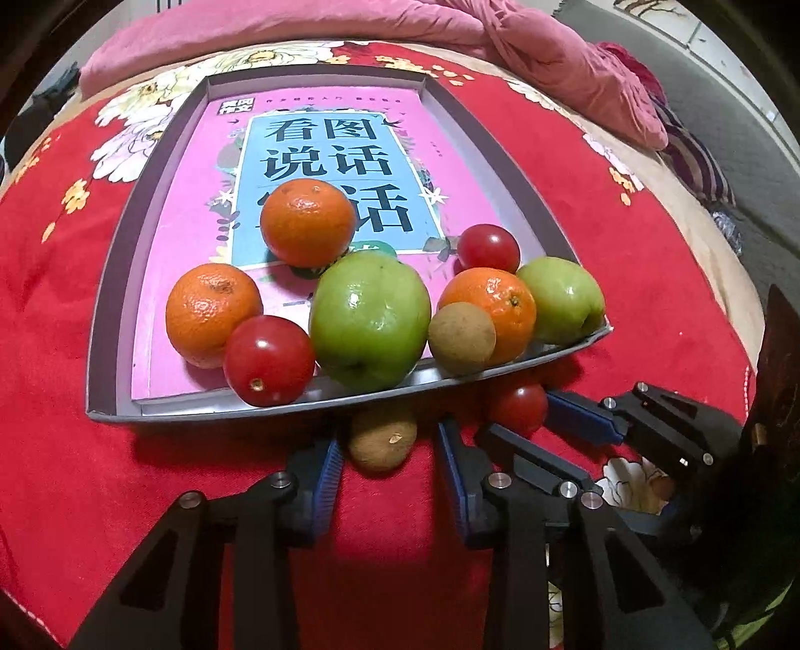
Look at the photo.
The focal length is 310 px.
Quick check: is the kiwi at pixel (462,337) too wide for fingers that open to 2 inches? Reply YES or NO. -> NO.
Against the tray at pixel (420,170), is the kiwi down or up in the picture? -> down
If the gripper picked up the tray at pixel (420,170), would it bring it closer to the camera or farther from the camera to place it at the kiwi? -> closer
